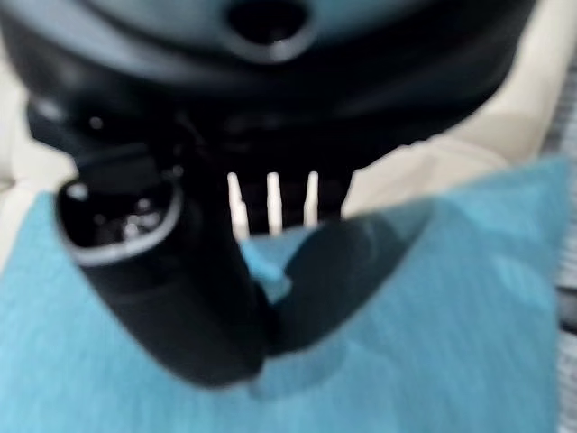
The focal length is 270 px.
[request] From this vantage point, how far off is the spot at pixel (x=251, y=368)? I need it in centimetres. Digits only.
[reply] 9.2
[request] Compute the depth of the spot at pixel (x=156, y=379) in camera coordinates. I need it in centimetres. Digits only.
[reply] 11.2
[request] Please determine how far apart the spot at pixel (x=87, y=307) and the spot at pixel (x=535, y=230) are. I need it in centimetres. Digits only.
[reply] 21.8
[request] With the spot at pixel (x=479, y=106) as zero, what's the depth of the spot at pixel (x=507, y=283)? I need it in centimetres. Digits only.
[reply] 5.7
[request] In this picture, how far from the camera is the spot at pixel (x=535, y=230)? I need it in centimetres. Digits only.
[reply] 12.9
